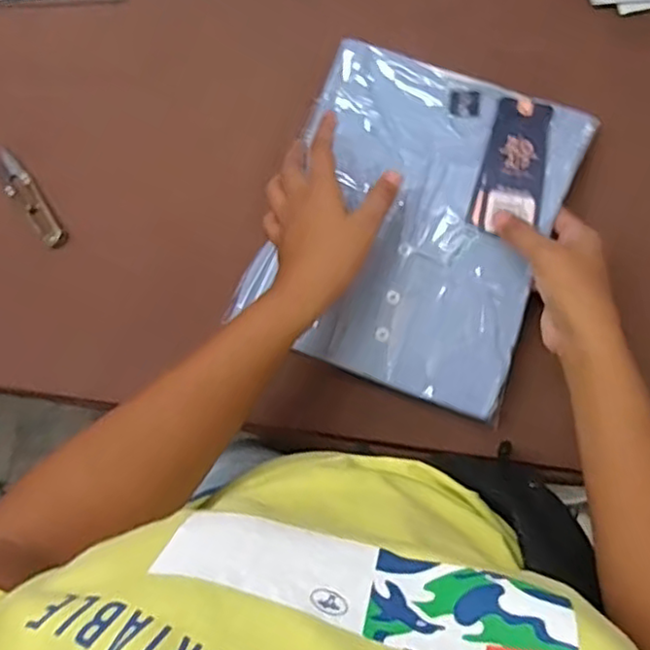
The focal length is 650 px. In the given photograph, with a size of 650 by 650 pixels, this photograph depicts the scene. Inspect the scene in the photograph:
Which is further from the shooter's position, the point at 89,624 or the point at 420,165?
the point at 420,165

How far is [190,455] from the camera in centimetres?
41.4

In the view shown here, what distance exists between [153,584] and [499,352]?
31.4 centimetres

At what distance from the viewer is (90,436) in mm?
395

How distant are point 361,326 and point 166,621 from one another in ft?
0.981

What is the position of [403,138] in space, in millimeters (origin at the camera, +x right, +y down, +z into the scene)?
(64, -151, 508)

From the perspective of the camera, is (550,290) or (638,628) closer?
(638,628)

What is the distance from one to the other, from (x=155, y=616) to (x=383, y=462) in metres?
0.220

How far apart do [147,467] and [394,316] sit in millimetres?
197

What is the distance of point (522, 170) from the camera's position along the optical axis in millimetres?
481

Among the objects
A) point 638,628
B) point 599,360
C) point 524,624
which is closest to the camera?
point 524,624

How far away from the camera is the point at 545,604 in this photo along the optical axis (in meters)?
0.249

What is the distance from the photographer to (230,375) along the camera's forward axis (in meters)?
0.420

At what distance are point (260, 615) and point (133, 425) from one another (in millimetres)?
196

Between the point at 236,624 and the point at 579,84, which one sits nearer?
the point at 236,624

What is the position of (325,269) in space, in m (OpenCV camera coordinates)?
(0.002, -0.038, 0.439)

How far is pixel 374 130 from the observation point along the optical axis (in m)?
0.513

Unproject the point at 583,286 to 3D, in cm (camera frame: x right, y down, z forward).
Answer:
(17.0, -2.5, 40.9)

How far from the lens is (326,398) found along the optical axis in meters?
0.527

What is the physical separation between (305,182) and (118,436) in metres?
0.203

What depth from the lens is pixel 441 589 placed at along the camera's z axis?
0.256 m

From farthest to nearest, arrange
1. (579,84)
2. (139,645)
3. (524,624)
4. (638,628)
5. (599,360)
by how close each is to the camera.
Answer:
(579,84) > (599,360) > (638,628) > (524,624) > (139,645)

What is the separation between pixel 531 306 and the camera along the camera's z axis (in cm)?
47.8
